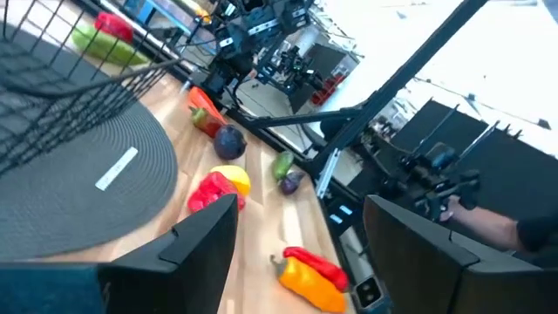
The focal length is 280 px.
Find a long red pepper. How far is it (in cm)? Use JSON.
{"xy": [330, 270], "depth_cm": 41.9}
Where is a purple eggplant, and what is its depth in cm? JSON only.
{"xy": [289, 184], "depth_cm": 58.6}
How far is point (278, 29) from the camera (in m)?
0.600
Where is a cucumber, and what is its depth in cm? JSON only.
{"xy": [120, 56], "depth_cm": 51.4}
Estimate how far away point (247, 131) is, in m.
0.747
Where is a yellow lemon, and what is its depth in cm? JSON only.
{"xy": [233, 170], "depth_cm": 42.2}
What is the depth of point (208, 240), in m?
0.072
